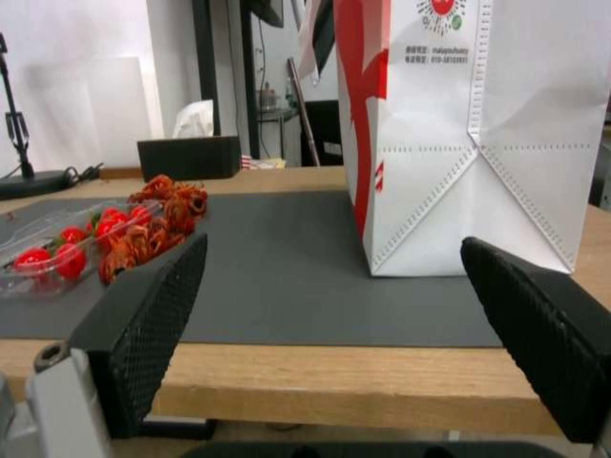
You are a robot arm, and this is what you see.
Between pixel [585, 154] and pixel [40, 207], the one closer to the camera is pixel [585, 154].
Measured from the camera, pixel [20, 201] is 0.674 m away.
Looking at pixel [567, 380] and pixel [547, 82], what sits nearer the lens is pixel [567, 380].
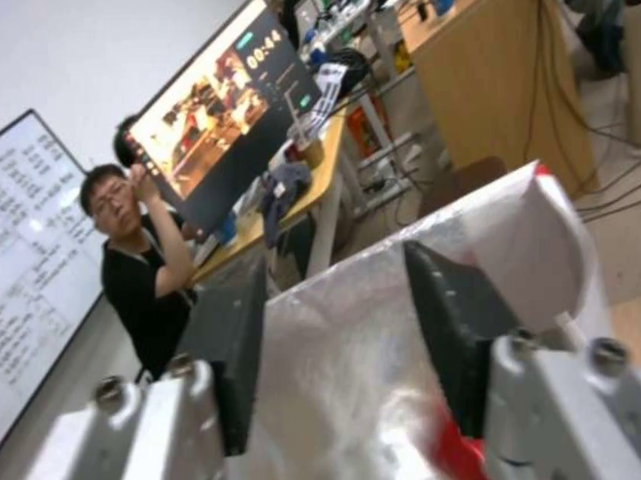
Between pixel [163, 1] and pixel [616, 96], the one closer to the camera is pixel [616, 96].
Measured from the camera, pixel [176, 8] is 3.464 m away.
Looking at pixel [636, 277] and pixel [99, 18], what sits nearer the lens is pixel [636, 277].
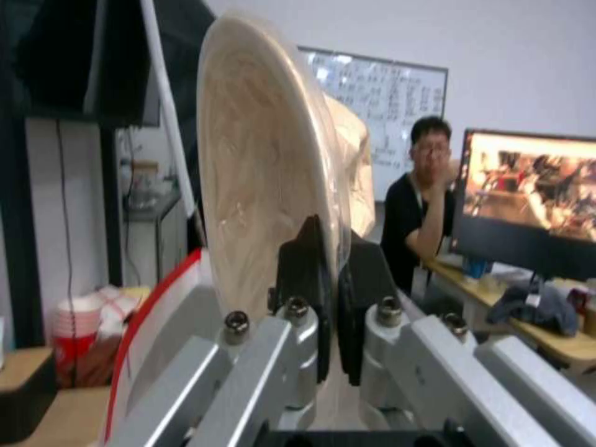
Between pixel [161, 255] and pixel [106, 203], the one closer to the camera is pixel [106, 203].
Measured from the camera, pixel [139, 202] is 1.560 m away.
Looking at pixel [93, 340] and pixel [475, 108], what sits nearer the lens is pixel [93, 340].
